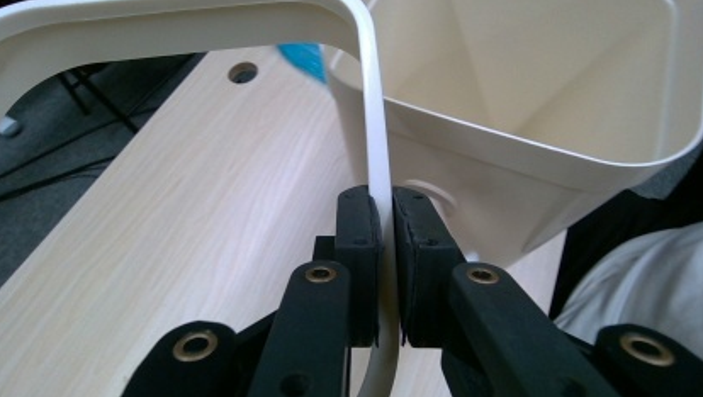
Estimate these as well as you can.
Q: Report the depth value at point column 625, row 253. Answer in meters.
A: Its depth is about 0.461 m.
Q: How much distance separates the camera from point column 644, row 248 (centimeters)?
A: 45.1 cm.
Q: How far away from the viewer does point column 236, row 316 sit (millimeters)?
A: That's 415 mm.
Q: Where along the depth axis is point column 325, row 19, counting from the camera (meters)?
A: Somewhere near 0.172 m.
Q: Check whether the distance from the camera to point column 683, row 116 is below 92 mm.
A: No.
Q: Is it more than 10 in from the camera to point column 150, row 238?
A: Yes.
